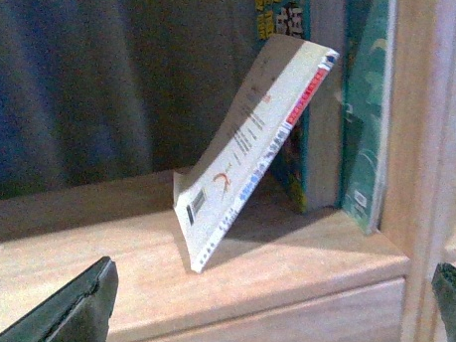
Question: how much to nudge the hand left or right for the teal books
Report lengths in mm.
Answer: right by 101

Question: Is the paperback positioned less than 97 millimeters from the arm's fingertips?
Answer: no

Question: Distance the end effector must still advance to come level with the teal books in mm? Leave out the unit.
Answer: 241

